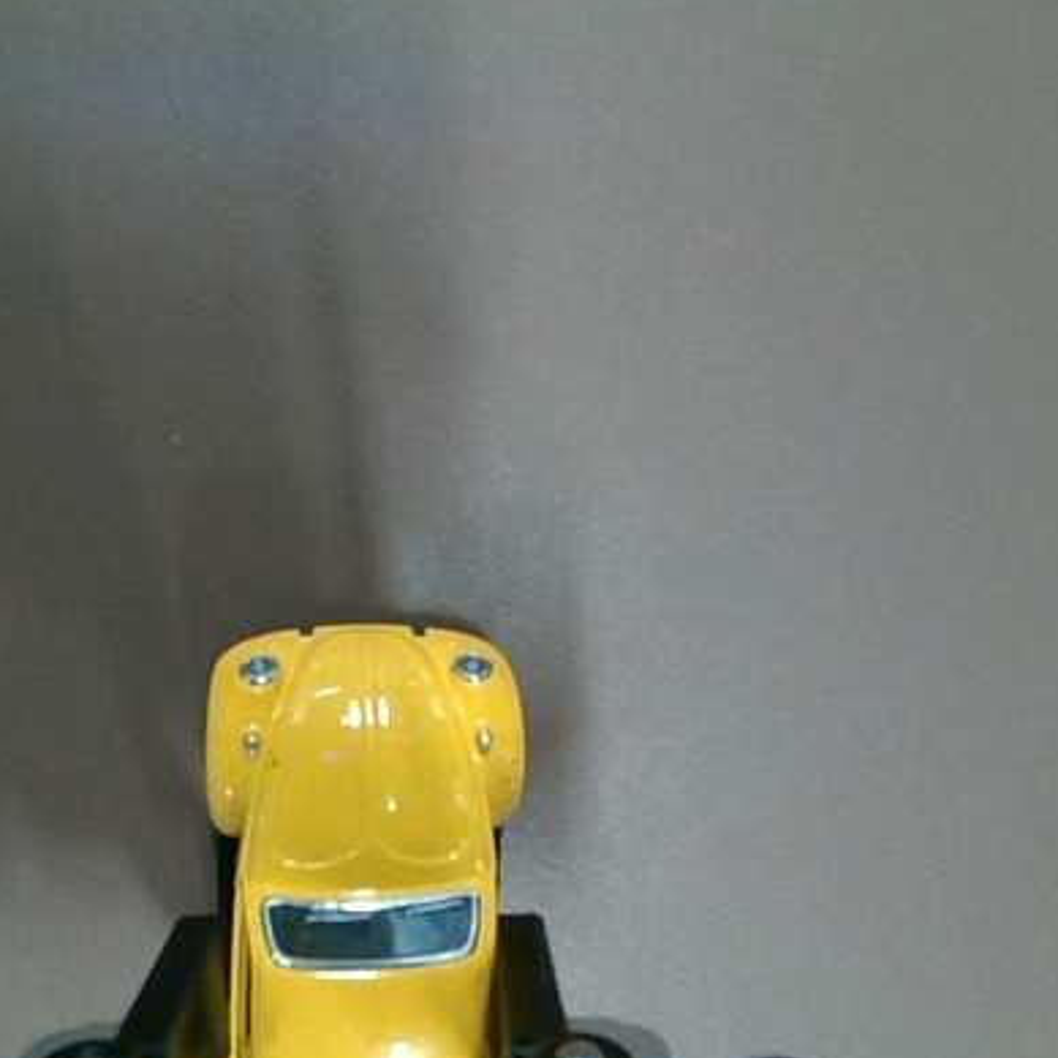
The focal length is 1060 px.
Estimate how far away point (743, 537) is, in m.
0.170
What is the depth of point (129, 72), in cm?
15.2
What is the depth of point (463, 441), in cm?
16.3
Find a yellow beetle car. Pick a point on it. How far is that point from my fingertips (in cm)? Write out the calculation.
Where the fingertips would meet: at (361, 964), depth ≈ 16.4 cm
Yellow beetle car: at (365, 746), depth ≈ 14.2 cm
Ahead = object depth - fingertip depth = 14.2 - 16.4 = -2.2 cm
Right of the fingertips ≈ 0.2 cm
Down from the fingertips ≈ -3.7 cm
Straight-line distance = √(ahead² + right² + down²) = √((-2.2)² + 0.2² + (-3.7)²) = 4.3 cm
